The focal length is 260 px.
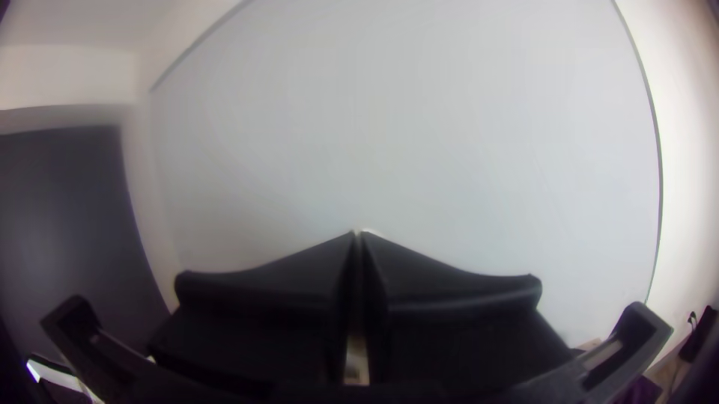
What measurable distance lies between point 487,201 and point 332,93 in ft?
1.449

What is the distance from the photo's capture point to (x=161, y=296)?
1.211 metres

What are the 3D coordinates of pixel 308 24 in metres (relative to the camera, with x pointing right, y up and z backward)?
(-0.139, 0.401, -0.606)

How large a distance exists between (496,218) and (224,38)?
0.988m

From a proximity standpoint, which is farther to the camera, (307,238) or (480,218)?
(307,238)

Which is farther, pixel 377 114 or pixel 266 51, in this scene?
pixel 266 51

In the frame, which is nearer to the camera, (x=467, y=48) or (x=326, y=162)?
(x=467, y=48)

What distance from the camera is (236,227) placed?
782mm

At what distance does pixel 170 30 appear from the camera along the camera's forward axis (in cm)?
86.0

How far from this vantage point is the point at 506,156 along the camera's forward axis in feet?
1.611

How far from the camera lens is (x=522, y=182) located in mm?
485

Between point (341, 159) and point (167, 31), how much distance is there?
1175 millimetres

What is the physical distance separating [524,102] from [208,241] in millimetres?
1114

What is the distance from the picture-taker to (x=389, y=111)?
566 millimetres

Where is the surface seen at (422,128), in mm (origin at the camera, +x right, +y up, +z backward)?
(137, 95, -546)

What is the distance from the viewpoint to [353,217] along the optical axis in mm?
625

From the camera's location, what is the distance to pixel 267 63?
0.664m

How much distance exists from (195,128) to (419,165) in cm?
80.3

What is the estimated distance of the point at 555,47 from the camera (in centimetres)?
41.1

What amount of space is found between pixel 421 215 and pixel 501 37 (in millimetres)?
454

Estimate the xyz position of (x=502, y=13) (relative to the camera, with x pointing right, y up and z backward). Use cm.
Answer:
(32.8, 36.8, -44.3)
